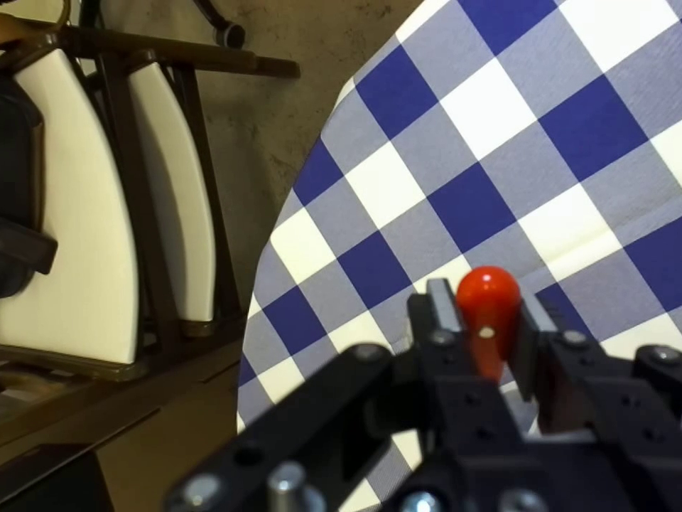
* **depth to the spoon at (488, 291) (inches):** 6.0
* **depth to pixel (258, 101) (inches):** 57.4
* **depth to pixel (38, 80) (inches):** 32.5
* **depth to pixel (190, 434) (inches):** 41.8
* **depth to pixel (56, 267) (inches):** 35.5
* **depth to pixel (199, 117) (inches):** 44.2
